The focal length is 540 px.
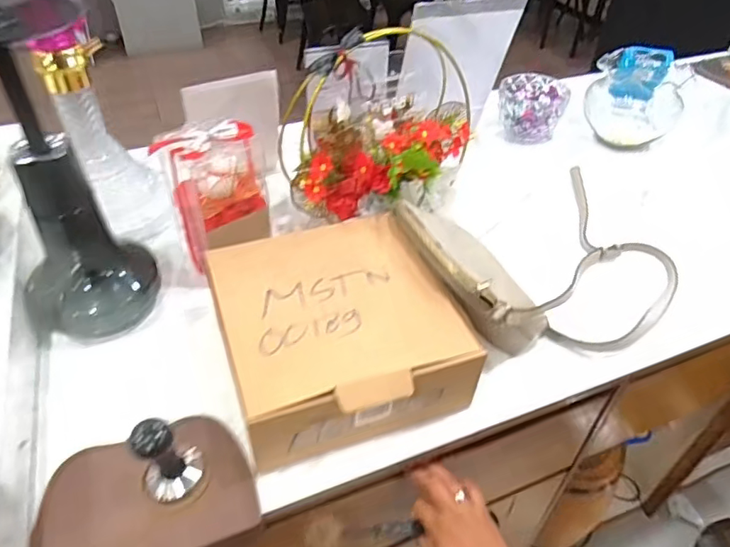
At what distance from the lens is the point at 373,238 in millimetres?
704

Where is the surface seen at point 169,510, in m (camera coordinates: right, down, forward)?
(-0.197, 0.238, 0.538)

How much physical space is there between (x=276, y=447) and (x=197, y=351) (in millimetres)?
219

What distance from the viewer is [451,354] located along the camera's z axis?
0.562 meters

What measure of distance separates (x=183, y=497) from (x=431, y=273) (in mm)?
368

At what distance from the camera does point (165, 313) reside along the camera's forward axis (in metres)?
0.733

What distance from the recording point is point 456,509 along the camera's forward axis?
1.903 feet

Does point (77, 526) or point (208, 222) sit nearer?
point (77, 526)

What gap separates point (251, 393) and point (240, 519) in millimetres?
137

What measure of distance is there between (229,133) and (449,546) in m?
0.563

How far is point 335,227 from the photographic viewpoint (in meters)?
0.720

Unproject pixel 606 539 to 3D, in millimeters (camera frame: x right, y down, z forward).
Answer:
(638, 703, 1416)

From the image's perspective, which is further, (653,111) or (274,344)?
(653,111)

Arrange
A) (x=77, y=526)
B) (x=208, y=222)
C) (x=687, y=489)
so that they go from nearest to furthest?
(x=77, y=526), (x=208, y=222), (x=687, y=489)

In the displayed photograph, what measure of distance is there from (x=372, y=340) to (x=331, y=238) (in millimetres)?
184

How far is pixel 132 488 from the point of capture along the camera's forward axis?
0.544m

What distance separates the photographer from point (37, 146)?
1.968 ft

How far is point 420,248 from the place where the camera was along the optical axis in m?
0.693

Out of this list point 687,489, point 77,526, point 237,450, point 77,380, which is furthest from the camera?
point 687,489

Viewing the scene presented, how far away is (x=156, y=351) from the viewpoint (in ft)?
2.302

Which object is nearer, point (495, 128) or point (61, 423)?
point (61, 423)

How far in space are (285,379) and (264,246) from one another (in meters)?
0.221

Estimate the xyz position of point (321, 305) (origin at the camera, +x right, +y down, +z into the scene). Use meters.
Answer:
(-0.049, 0.036, 0.603)
